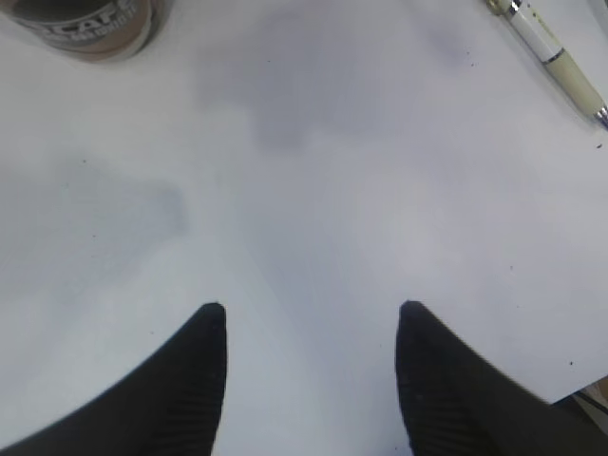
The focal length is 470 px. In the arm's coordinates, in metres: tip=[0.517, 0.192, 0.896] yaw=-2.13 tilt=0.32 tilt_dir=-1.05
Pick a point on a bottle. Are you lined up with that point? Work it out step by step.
Bottle: pixel (93, 30)
Spot straight below the gripper: (272, 254)
Gap right in the picture ≈ -0.070 m
Gap up in the picture ≈ 0.093 m
Picture right, in the arm's axes = (cos(yaw), sin(yaw)) = (cos(-2.13), sin(-2.13)) = (-0.531, -0.848)
Picture up, in the arm's axes = (-sin(yaw), cos(yaw)) = (0.848, -0.531)
Move = gap right × picture right + gap up × picture up = -0.070 × (-0.531, -0.848) + 0.093 × (0.848, -0.531) = (0.116, 0.010) m
New position = tip + move = (0.517, 0.192) + (0.116, 0.010) = (0.633, 0.202) m
Length of the move = √(0.116² + 0.010²) = 0.116 m
Lined up (within 0.02 m)? 0.116 ≥ 0.02, so no
